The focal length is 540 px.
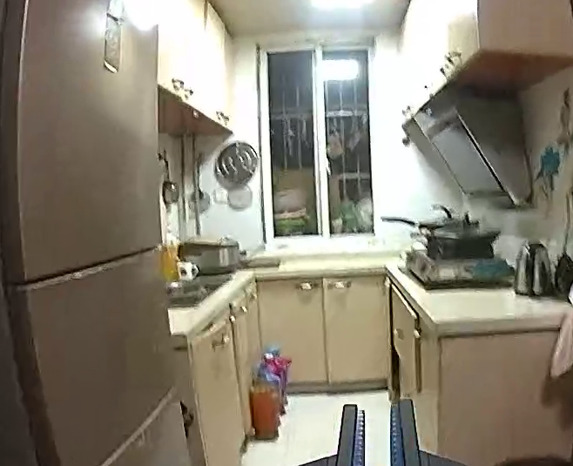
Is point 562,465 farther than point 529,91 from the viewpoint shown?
No

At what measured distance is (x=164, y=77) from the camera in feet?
6.640

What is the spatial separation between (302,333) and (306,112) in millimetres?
1517

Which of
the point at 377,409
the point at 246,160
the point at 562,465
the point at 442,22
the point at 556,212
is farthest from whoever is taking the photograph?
the point at 246,160

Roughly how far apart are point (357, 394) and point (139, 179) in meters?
2.363

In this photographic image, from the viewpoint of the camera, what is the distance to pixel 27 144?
0.759m

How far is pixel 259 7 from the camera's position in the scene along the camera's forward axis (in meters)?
3.013

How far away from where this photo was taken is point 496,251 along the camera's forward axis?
235.3 centimetres

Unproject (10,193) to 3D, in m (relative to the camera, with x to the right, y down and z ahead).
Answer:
(-0.426, -0.066, 0.747)

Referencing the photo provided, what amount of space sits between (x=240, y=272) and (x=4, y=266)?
8.068ft

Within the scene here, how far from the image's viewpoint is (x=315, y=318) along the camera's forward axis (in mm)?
3159

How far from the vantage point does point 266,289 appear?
3.195 meters

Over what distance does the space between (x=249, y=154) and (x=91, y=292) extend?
2707mm

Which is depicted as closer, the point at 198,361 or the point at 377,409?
the point at 198,361

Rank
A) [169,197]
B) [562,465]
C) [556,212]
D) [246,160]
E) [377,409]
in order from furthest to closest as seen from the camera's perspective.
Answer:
[246,160] > [169,197] > [377,409] > [556,212] > [562,465]

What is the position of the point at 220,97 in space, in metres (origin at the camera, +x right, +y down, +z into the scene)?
(-0.408, -0.807, 3.145)

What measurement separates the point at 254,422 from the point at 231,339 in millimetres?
620

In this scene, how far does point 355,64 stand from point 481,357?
2.560m

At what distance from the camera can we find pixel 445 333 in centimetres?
163.7

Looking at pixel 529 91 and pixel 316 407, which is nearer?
pixel 529 91

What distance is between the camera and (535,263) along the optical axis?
189.6 centimetres

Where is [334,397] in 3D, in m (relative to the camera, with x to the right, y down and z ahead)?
(0.281, 1.000, 3.153)

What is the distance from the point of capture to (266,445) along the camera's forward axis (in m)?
2.558
